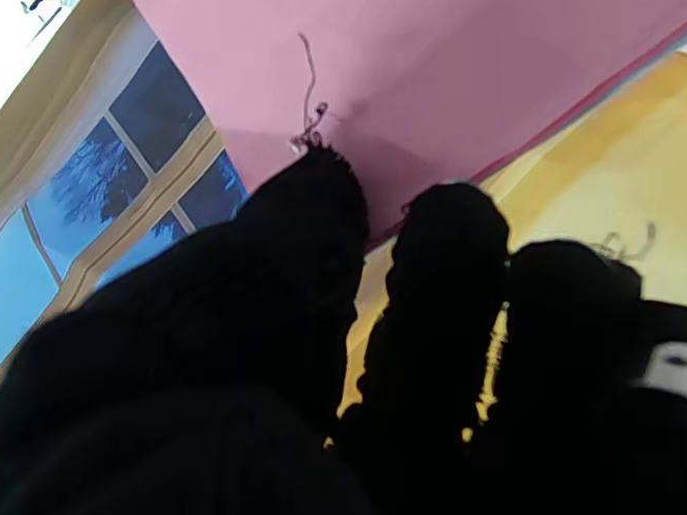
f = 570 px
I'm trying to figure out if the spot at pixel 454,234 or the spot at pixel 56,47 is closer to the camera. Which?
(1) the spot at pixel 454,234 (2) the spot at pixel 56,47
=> 1
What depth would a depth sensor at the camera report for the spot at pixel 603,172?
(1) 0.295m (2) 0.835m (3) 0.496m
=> 3
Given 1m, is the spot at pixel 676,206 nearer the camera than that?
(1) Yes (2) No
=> 1
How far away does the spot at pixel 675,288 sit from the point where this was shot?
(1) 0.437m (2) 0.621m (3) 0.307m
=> 1
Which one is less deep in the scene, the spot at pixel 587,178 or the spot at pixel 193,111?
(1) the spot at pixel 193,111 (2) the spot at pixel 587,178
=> 2
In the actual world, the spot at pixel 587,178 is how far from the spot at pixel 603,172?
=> 0.014m.
